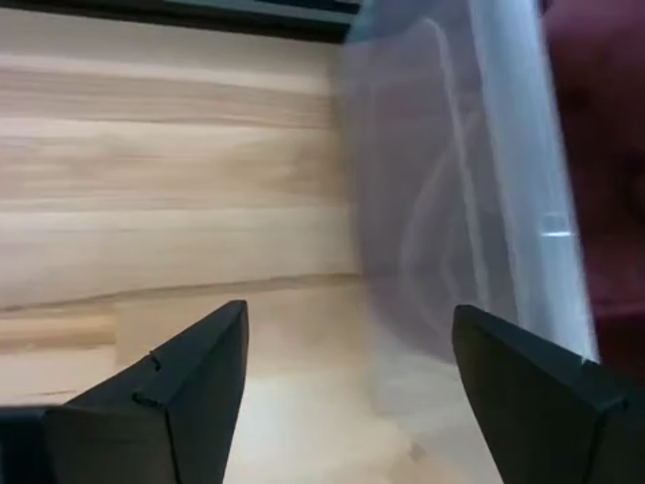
Q1. Which is the more distant of the point at column 316, row 106 and the point at column 125, row 453? Answer in a sentence.
A1. The point at column 316, row 106 is the more distant one.

Q2. Tell me the distance between the point at column 518, row 24 and the point at column 51, row 328. (Unit: cm) Tell me briefly.
A2. Close to 21.5 centimeters.

Q3. Next: the point at column 286, row 156 or the point at column 51, row 328, which is closer to the camera? Answer in a sentence.
A3. The nearer one is the point at column 51, row 328.

